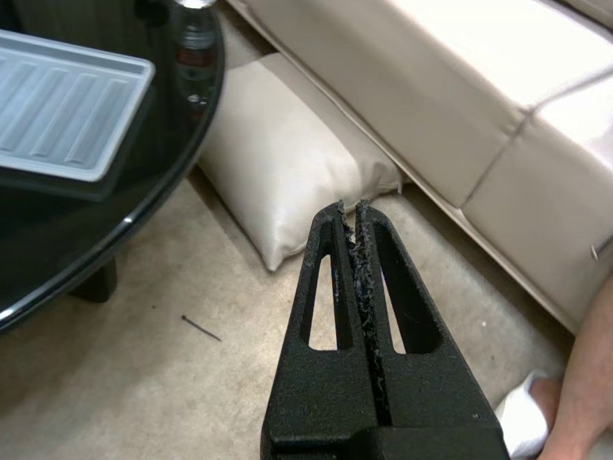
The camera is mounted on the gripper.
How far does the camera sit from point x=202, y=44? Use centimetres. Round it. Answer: 57 centimetres.
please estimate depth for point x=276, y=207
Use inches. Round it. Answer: 32 inches.
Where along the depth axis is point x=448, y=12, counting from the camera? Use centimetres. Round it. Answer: 74 centimetres.
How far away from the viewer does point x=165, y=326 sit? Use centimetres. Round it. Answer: 76 centimetres.
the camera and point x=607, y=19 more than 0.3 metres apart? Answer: Yep.
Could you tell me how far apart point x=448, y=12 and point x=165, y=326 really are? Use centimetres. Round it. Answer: 72 centimetres.
